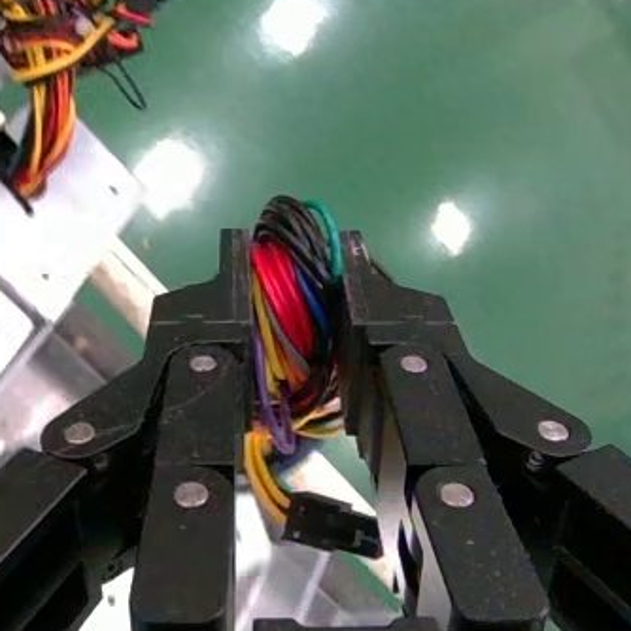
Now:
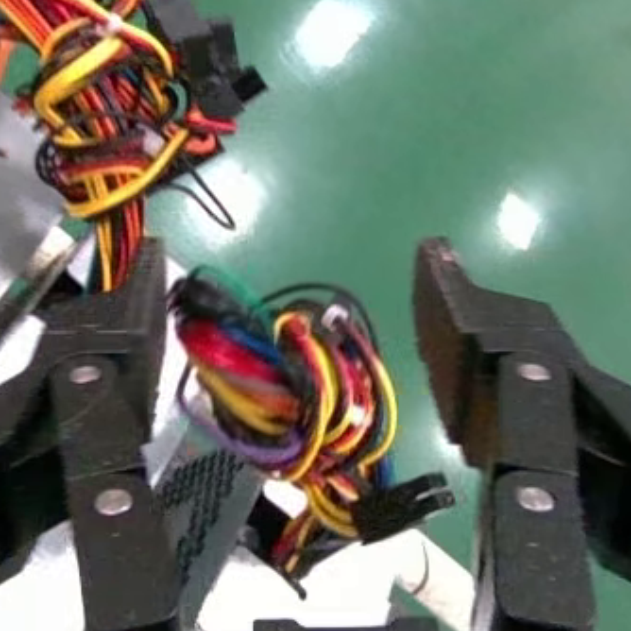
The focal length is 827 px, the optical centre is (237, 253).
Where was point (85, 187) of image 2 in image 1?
[27, 56]
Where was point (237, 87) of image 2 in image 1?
out of view
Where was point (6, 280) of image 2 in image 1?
out of view
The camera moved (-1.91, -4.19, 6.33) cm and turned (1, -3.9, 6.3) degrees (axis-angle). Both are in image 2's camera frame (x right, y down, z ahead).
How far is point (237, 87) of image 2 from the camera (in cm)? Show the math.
Match in image 1: out of view, so can't triangulate
Depth ≈ 24.4 cm
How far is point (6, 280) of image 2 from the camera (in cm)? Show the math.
Match in image 1: out of view, so can't triangulate
Depth ≈ 25.3 cm
